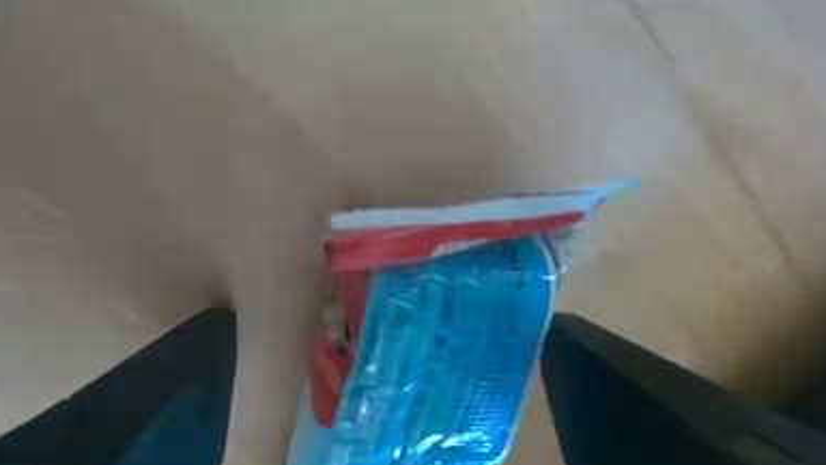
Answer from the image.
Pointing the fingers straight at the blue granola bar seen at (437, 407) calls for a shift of 5 mm right and 4 mm down.
